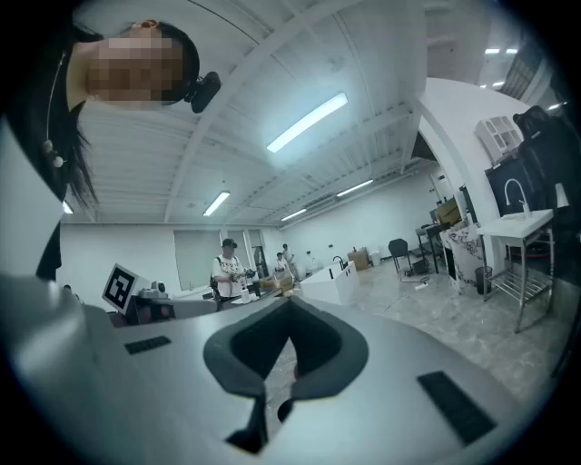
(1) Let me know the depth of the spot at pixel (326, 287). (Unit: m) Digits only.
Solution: 2.10
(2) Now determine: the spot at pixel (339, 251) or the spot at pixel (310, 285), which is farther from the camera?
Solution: spot at pixel (339, 251)
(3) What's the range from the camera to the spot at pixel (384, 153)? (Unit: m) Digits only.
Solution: 2.79
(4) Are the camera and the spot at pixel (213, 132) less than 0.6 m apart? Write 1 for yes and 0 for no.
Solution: 0
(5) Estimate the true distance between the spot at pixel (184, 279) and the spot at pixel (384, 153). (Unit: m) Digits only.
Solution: 6.09
